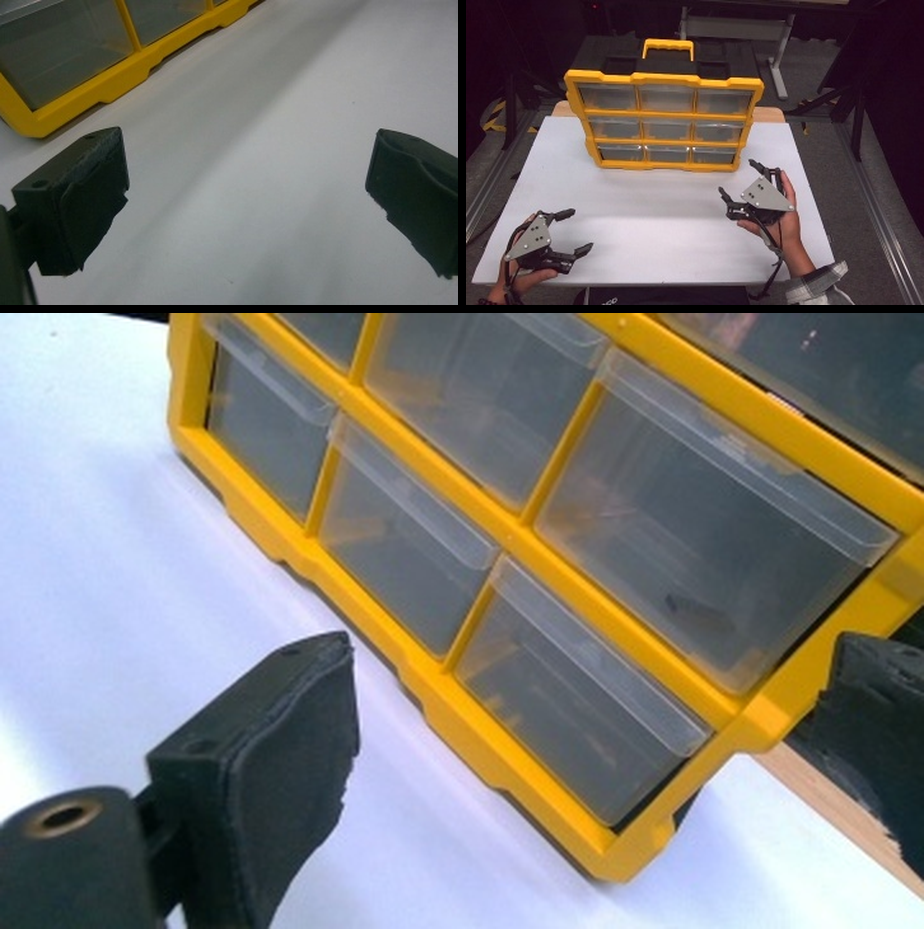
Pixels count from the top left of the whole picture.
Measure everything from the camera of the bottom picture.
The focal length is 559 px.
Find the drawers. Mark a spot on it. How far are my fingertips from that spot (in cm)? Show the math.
Where the fingertips would meet: at (587, 663), depth ≈ 11.2 cm
Drawers: at (579, 687), depth ≈ 24.9 cm
Ahead = object depth − fingertip depth = 24.9 − 11.2 = 13.7 cm
Right of the fingertips ≈ 0.7 cm
Down from the fingertips ≈ 2.0 cm
Total distance = √(ahead² + right² + down²) = √(13.7² + 0.7² + 2.0²) = 13.9 cm
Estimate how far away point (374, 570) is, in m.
0.30
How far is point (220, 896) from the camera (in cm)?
6.2
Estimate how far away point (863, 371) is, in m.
0.17
